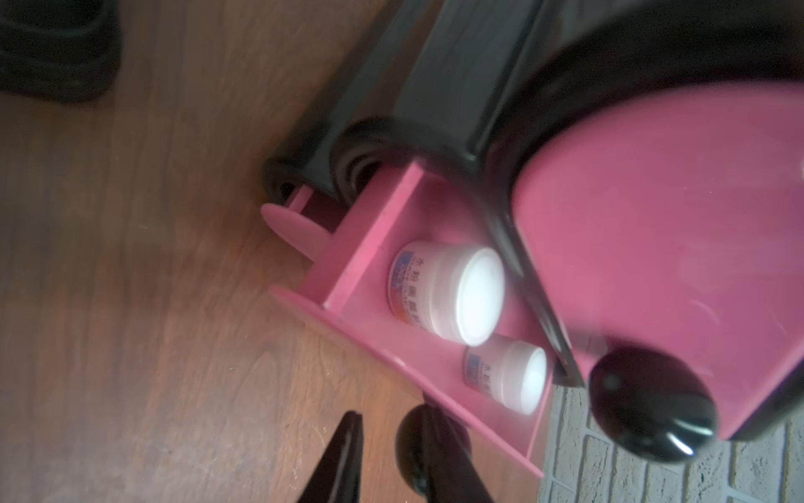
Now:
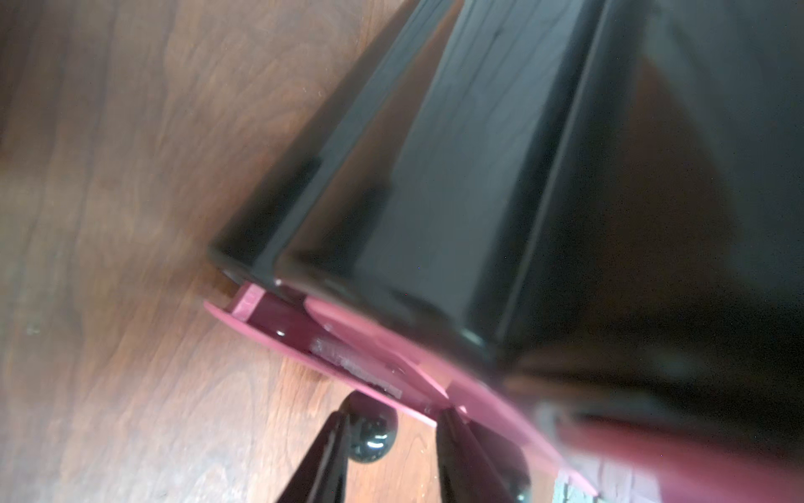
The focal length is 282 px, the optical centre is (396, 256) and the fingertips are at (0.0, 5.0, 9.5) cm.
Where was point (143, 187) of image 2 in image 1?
[212, 124]
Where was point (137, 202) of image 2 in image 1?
[208, 135]
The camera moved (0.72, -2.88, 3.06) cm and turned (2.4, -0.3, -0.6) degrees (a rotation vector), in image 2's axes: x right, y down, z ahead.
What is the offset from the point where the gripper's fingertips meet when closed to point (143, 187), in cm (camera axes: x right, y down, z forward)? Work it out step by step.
In image 1: (212, 124)
Lens distortion: small
Without the rotation = (212, 124) rotated by (-2.4, 0.3, 0.6) degrees = (219, 137)
Parallax in x = 219 - 143 = 76 px
Pixels from centre = 219 - 396 = -177 px
Depth = (focal length · move right - pixels from centre · move ahead) / parallax = (282 · 0.72 - (-177) · 3.06) / 76 = (203.04 - (-541.62)) / 76 = 744.66 / 76 = 9.8 cm
Right of the camera = (x - centre x) · depth / focal length = (143 - 396) · 9.8 / 282 = -8.8 cm
Down from the camera = (y - centre y) · depth / focal length = (187 - 256) · 9.8 / 282 = -2.4 cm
From the fingertips = (right, down, depth) - fingertips = (-8.8, -2.4, 9.8) - (0.0, 5.0, 9.5) = (-8.8, -7.4, 0.3) cm
If I closed now, would that point be between the fingertips? no
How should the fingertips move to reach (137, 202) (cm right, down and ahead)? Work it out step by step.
In image 1: (208, 135)
Lens distortion: small
Without the rotation = (208, 135) rotated by (-2.4, 0.3, 0.6) degrees = (214, 147)
Parallax in x = 214 - 137 = 77 px
Pixels from centre = 214 - 396 = -182 px
Depth = (focal length · move right - pixels from centre · move ahead) / parallax = (282 · 0.72 - (-182) · 3.06) / 77 = (203.04 - (-556.92)) / 77 = 759.96 / 77 = 9.9 cm
Right of the camera = (x - centre x) · depth / focal length = (137 - 396) · 9.9 / 282 = -9.1 cm
Down from the camera = (y - centre y) · depth / focal length = (202 - 256) · 9.9 / 282 = -1.9 cm
From the fingertips = (right, down, depth) - fingertips = (-9.1, -1.9, 9.9) - (0.0, 5.0, 9.5) = (-9.1, -6.9, 0.4) cm
If I closed now, would that point be between the fingertips? no
